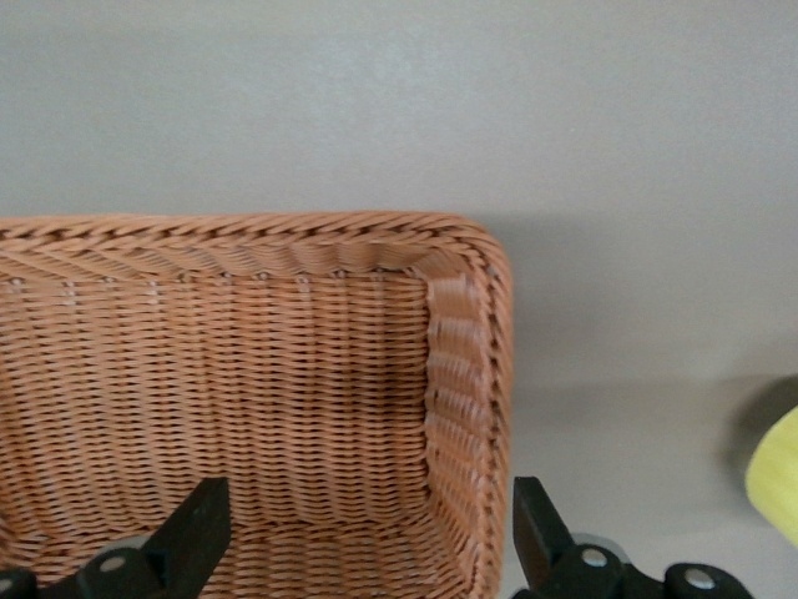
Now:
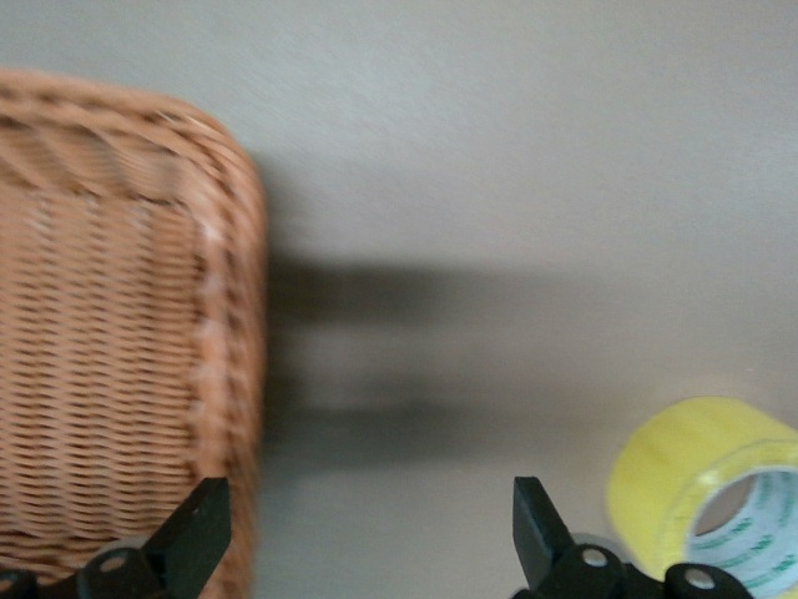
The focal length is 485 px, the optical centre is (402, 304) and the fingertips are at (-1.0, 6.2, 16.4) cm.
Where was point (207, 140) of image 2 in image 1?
[478, 240]
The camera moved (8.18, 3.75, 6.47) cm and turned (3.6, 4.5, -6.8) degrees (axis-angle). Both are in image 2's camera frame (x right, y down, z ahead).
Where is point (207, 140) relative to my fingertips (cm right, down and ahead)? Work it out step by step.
Match in image 1: (478, 240)
Lens distortion: small
Corrected for the turn = (478, 240) rotated by (-3.6, -4.5, 6.8) degrees = (444, 278)
Disparity in x = 444 - 207 = 237 px
Pixels from centre = 444 - 402 = 42 px
Depth = (focal length × move right - pixels from centre × move ahead) / disparity = (485 × 8.18 - 42 × 6.47) / 237 = (3967.3 - 271.74) / 237 = 3695.56 / 237 = 15.6 cm
Right of the camera = (x - centre x) × depth / focal length = (207 - 402) × 15.6 / 485 = -6.3 cm
Down from the camera = (y - centre y) × depth / focal length = (140 - 304) × 15.6 / 485 = -5.3 cm
Offset = (right, down, depth) - fingertips = (-6.3, -5.3, 15.6) - (-1.0, 6.2, 16.4) = (-5.3, -11.5, -0.8) cm
Would closing now pinch that exact spot? no
